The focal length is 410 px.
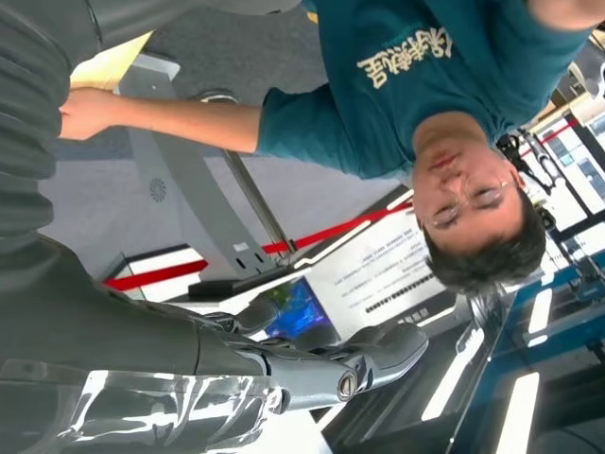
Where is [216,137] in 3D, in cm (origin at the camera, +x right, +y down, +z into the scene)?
(-14.5, -15.1, 70.1)

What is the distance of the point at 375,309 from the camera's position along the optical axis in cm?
730.9

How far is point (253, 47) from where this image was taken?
2.004m

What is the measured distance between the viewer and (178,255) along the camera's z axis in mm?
3901

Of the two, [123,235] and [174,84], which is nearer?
[174,84]

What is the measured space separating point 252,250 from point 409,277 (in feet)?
19.412

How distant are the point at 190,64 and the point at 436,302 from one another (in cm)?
609.7

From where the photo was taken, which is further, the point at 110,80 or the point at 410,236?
the point at 410,236

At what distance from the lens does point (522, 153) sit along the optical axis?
3911 mm

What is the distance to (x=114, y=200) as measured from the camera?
2600 mm

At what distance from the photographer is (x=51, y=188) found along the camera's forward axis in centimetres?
214.5

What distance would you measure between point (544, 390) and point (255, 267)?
116.62 inches

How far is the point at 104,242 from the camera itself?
302.4 cm

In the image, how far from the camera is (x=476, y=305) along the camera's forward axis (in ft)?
15.442

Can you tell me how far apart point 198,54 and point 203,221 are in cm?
82.9

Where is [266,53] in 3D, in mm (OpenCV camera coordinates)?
(-182, -886, 2097)

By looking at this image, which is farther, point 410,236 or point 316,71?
point 410,236
